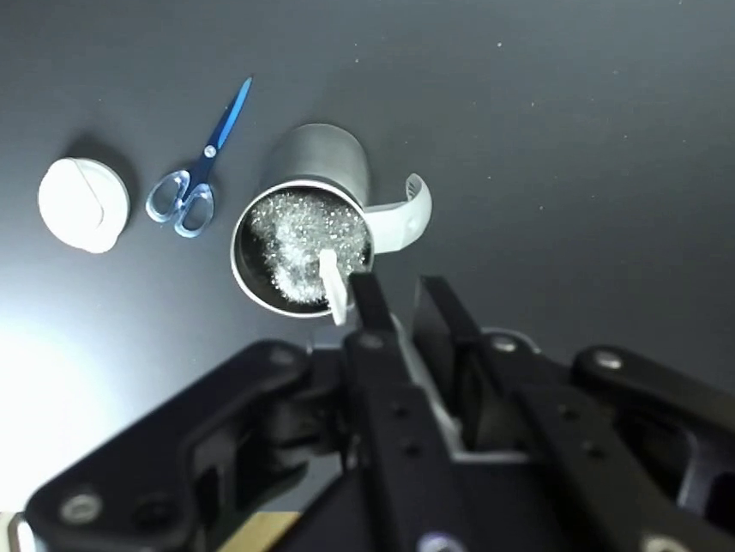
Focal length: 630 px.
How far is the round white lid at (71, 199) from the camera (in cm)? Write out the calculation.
True size ≈ 8.9 cm
Edges: (39, 189), (127, 218)
Size in pixels = sqrt((127 - 39)^2 + (218 - 189)^2) = 93 px
Distance from the camera = focal length * true size / size in pixels = 630 * 8.9 / 93 = 60.3 cm
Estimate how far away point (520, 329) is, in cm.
62.3
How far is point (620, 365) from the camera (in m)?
0.119
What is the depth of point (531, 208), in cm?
58.4
